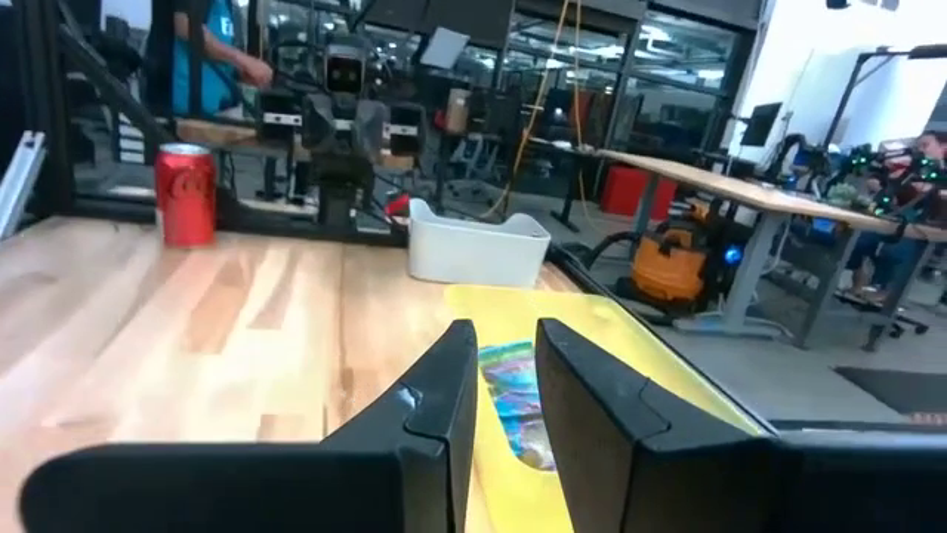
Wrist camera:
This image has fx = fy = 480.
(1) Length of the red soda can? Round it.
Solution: Approx. 0.12 metres.
